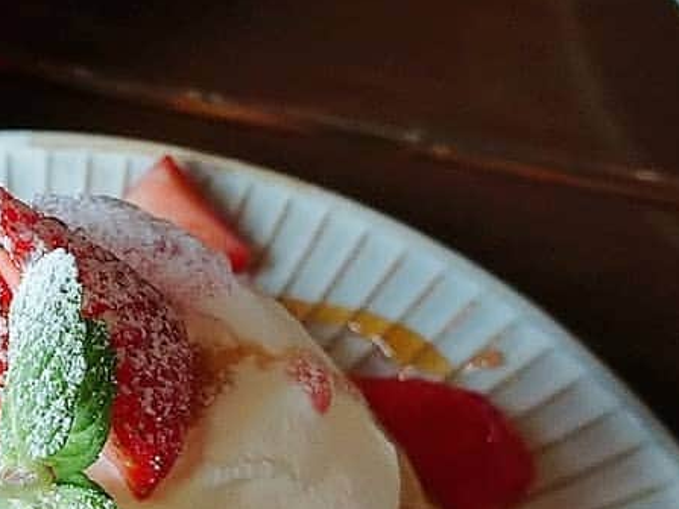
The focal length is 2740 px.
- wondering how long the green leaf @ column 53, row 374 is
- 25 mm
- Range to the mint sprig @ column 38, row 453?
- 324 mm
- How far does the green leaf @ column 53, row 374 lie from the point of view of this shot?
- 320 mm
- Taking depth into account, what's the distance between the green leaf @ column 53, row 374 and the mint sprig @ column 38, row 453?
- 10 mm
